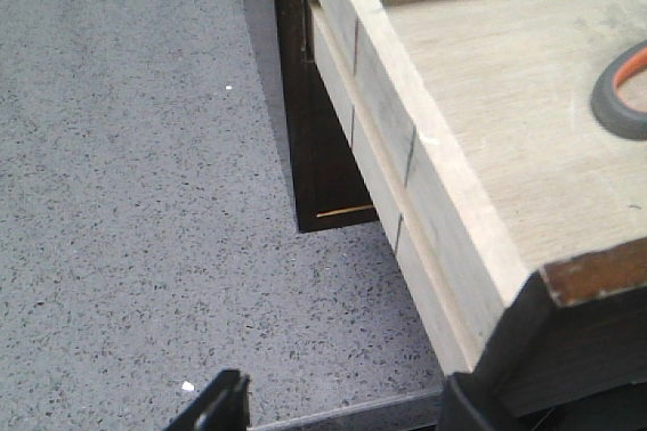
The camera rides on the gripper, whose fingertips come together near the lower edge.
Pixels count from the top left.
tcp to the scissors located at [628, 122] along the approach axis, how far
5.1in or so.
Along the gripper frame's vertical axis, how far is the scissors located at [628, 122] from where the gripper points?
Go 1.6in up.
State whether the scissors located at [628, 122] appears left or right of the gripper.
My answer: right.
